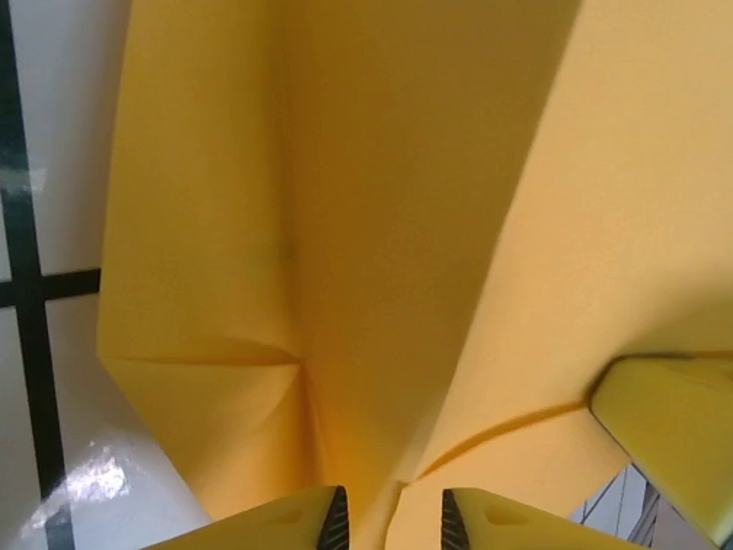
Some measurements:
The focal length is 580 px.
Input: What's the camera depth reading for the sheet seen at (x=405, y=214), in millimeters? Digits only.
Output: 96
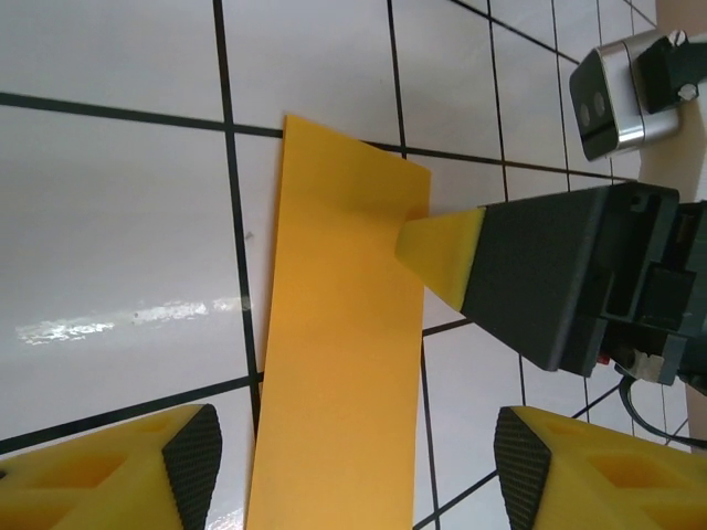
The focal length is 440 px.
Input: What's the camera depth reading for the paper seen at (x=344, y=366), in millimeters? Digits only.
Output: 202
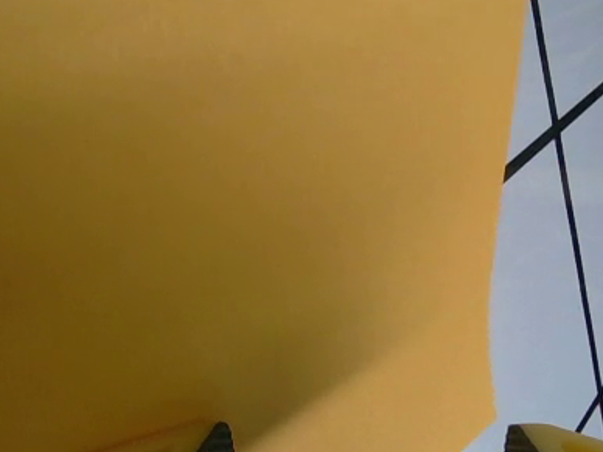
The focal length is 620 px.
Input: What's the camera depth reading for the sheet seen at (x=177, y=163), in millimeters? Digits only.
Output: 90
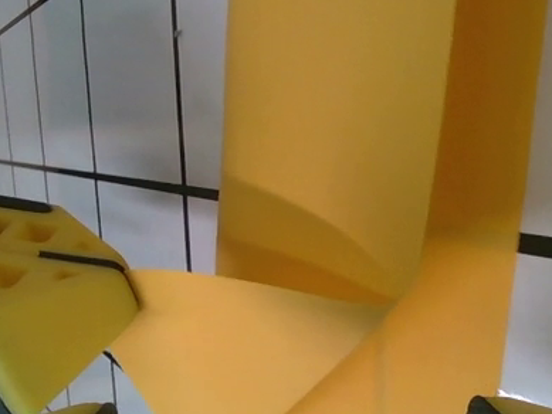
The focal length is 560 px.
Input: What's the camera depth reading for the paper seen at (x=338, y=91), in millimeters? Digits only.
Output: 137
